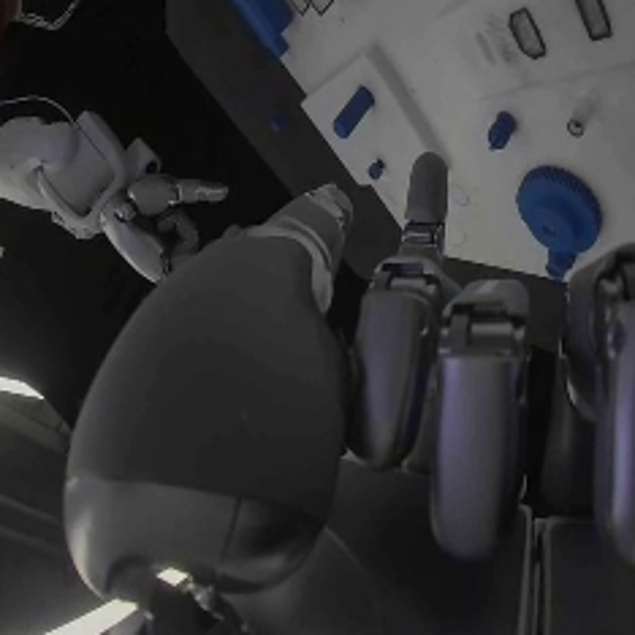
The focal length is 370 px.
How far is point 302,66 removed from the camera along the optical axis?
0.329 meters

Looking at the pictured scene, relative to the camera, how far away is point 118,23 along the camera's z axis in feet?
2.983

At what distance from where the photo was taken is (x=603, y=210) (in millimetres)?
186

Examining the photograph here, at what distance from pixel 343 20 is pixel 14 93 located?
1191mm

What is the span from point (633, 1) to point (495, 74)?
9.0 centimetres

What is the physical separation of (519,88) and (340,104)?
0.585 feet

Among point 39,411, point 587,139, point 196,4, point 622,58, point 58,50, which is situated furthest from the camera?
point 39,411

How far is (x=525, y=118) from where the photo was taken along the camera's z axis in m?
0.188

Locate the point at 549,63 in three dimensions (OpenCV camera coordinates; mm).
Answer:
(116, -98, 141)

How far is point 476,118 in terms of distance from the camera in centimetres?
22.0

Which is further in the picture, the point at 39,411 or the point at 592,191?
the point at 39,411

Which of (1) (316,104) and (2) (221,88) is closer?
(1) (316,104)

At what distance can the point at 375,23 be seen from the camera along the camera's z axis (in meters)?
0.219

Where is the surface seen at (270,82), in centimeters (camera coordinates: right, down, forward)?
(-6.3, -23.4, 42.0)

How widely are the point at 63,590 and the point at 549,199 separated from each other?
9.819 feet

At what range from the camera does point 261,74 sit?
0.419 meters

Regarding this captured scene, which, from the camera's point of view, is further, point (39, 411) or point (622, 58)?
point (39, 411)

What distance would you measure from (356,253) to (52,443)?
2775mm

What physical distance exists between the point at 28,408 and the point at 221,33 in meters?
2.820

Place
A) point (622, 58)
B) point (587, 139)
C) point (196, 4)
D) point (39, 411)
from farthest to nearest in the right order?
point (39, 411)
point (196, 4)
point (587, 139)
point (622, 58)

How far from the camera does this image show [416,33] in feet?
0.658

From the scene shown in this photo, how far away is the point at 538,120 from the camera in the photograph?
18.1cm

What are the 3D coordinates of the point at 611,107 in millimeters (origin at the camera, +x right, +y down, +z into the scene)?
(150, -80, 136)
